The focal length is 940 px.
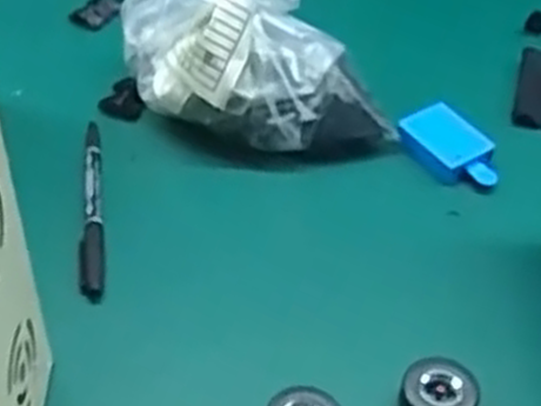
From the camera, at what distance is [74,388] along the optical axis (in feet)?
1.546

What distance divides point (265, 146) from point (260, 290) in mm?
98

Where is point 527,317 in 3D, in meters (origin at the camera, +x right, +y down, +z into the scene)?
(0.140, 0.062, 0.514)

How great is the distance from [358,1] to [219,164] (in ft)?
0.655

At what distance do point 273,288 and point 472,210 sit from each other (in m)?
0.133

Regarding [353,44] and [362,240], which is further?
[353,44]

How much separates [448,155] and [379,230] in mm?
67

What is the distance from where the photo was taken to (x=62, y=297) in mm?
504

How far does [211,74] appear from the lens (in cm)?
56.0

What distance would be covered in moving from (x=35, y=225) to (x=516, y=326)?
0.888ft

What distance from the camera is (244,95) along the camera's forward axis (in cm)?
56.9

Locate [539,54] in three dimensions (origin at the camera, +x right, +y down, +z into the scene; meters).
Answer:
(0.185, -0.102, 0.660)

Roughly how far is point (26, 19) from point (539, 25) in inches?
14.58

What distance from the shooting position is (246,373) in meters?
0.495

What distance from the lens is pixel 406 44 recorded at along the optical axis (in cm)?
69.4

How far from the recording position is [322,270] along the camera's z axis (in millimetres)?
543

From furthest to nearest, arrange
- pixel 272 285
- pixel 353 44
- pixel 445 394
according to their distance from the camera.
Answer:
pixel 353 44
pixel 272 285
pixel 445 394

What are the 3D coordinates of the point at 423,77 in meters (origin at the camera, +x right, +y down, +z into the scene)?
(0.107, -0.088, 0.668)

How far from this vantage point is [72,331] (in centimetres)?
49.4

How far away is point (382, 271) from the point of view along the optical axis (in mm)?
542

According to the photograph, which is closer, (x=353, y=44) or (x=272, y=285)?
(x=272, y=285)

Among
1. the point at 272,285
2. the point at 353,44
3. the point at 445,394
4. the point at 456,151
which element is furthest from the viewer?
the point at 353,44
